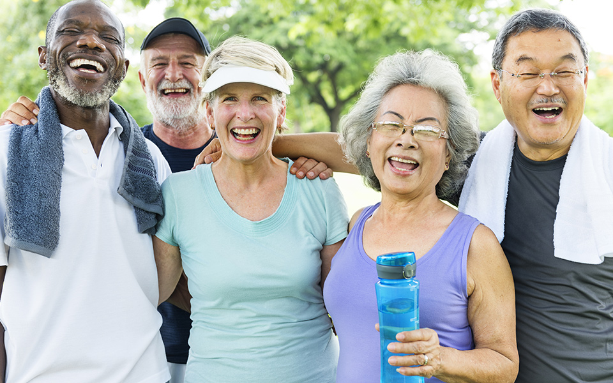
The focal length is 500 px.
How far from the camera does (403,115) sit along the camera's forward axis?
2.16 meters

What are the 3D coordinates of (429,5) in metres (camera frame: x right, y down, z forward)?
(1.80, -2.73, 7.35)

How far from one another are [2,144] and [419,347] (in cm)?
183

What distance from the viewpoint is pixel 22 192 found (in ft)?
6.57

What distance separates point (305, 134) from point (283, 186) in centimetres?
42

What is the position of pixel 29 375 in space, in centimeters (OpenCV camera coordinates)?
(-112, 74, 202)

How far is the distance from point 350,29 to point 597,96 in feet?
52.0

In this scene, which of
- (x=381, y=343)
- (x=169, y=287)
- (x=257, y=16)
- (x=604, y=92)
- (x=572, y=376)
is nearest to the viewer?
(x=381, y=343)

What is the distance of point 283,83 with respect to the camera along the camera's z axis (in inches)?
94.7

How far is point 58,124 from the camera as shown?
2213 millimetres

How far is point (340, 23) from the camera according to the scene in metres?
7.96

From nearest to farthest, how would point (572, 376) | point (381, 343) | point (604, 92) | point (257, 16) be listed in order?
point (381, 343), point (572, 376), point (257, 16), point (604, 92)

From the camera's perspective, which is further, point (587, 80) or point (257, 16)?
point (257, 16)

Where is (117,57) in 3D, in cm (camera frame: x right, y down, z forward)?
(-91, -64, 240)

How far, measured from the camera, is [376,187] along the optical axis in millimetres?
2596

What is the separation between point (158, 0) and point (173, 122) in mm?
4885

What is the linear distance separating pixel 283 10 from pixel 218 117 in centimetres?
655

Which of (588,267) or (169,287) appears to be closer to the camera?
(588,267)

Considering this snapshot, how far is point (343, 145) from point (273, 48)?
60 cm

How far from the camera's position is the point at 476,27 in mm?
17344

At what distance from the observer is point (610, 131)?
16.4 m

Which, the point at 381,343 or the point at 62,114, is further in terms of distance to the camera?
the point at 62,114

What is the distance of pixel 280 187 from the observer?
251 cm
